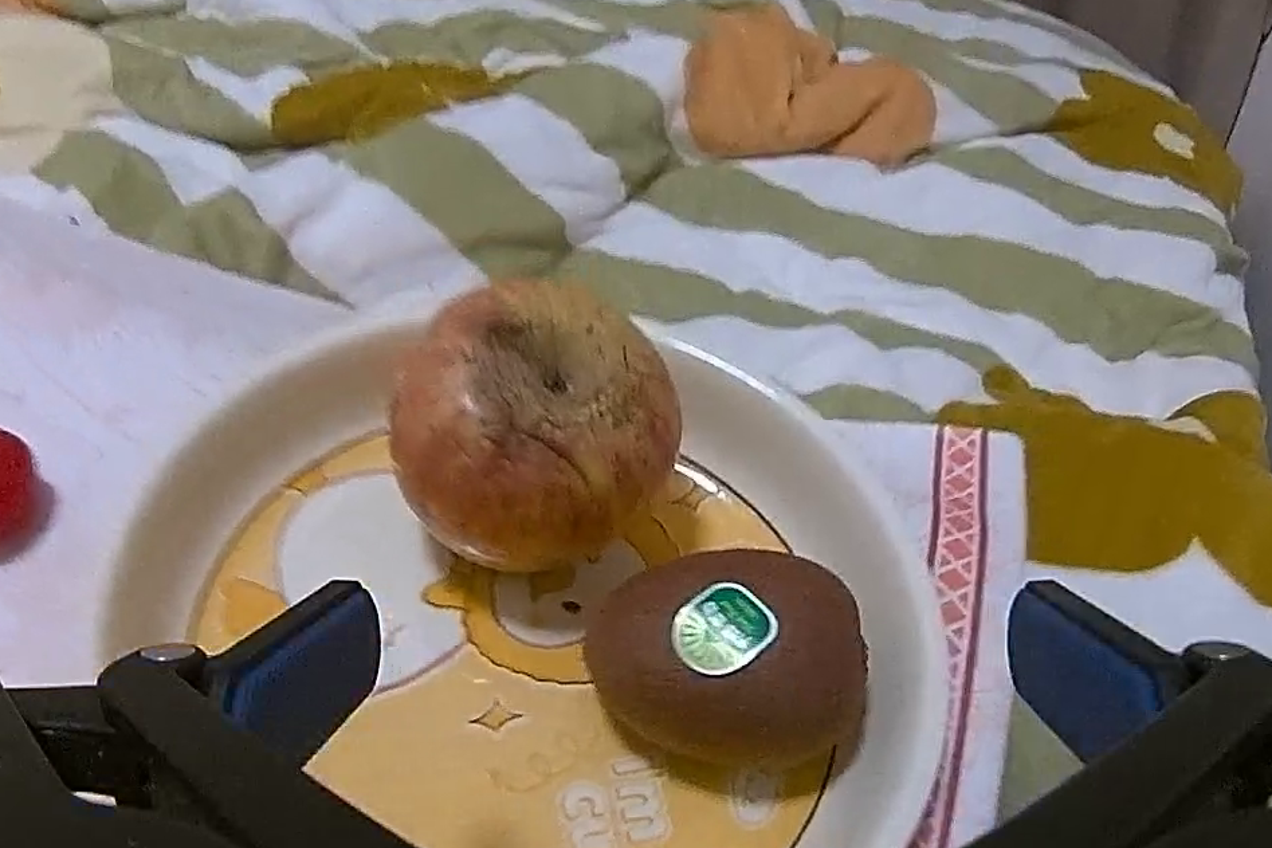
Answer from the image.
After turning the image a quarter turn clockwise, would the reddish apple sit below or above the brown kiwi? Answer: above
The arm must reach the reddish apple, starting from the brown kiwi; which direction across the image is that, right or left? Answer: left
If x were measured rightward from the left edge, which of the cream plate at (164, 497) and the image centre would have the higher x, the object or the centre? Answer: the centre
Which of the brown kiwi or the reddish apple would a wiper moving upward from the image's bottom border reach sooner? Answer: the brown kiwi
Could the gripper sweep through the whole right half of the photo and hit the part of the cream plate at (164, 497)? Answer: no
